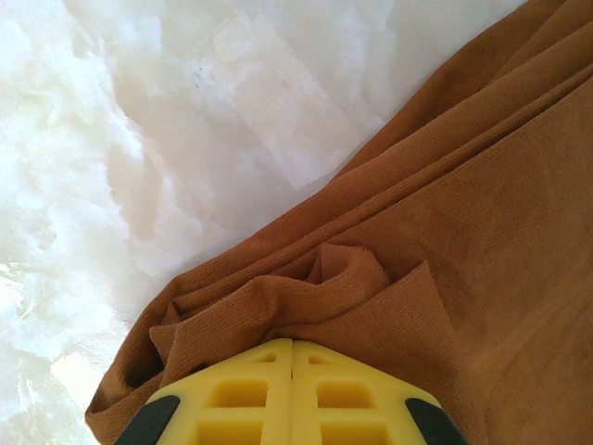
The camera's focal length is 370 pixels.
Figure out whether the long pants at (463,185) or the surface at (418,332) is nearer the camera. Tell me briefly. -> Should be the surface at (418,332).
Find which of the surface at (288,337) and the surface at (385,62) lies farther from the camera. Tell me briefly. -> The surface at (385,62), by depth.
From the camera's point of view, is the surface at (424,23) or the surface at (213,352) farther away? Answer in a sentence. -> The surface at (424,23) is more distant.
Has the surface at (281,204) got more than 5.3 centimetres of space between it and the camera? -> Yes
